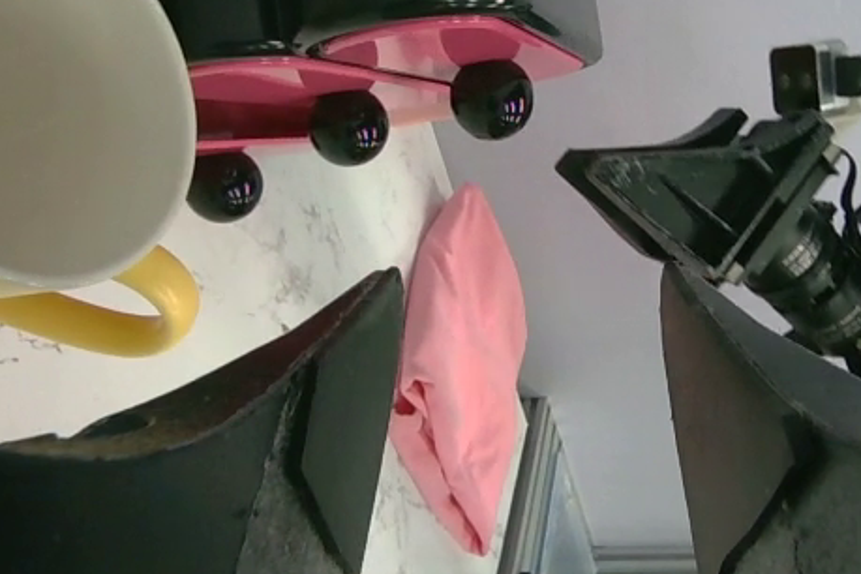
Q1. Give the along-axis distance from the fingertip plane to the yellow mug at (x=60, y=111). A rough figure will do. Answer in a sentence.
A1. Along the gripper's pointing direction, the yellow mug at (x=60, y=111) lies ahead of the fingertips by 2 inches.

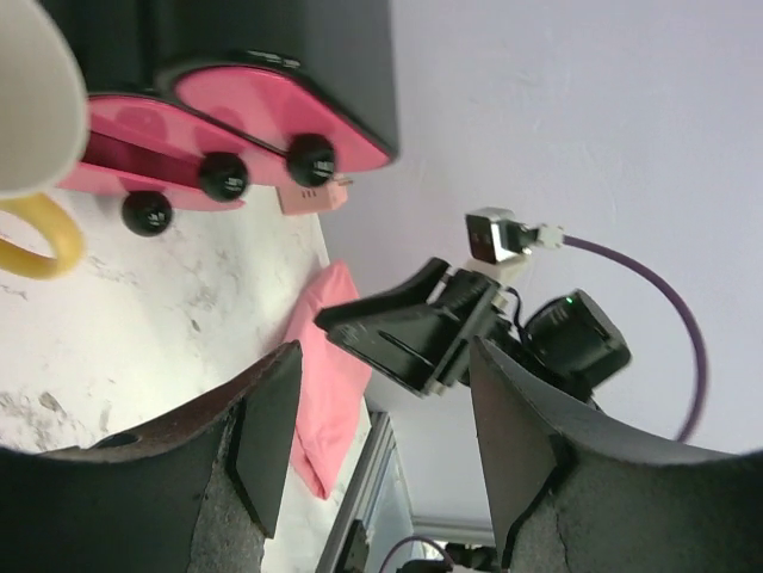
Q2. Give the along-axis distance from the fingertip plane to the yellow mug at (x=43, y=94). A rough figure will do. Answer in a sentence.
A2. Along the gripper's pointing direction, the yellow mug at (x=43, y=94) lies ahead of the fingertips by 4 inches.

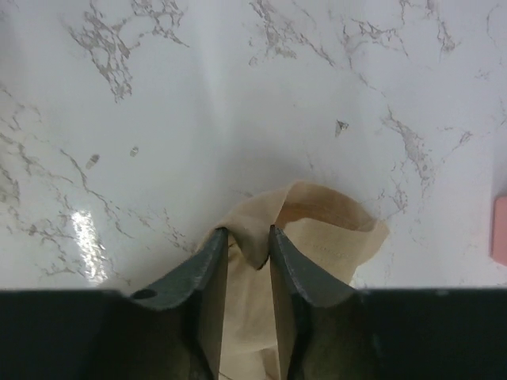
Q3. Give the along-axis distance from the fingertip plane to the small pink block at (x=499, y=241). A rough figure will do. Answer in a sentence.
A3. Along the gripper's pointing direction, the small pink block at (x=499, y=241) lies ahead of the fingertips by 2 inches.

